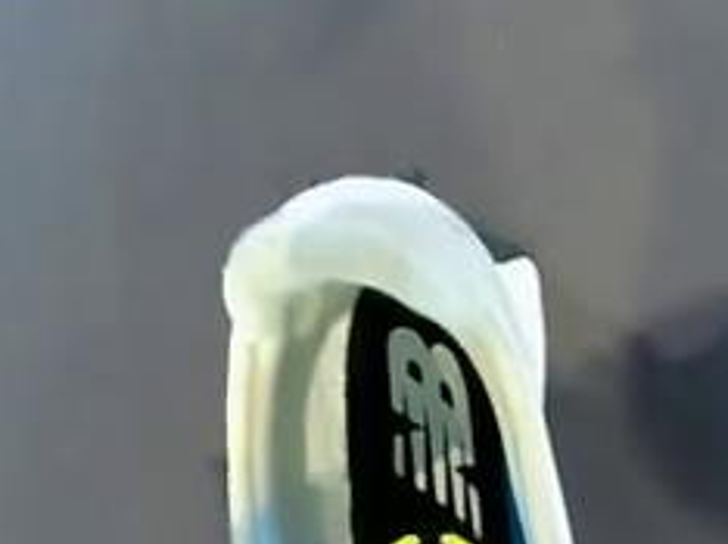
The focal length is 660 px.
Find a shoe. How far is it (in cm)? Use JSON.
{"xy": [387, 374], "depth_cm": 13.3}
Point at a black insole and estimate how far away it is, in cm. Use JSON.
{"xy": [427, 467], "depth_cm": 13.0}
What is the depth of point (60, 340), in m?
0.238
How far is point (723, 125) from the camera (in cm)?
23.0
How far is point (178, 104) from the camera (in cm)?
24.4
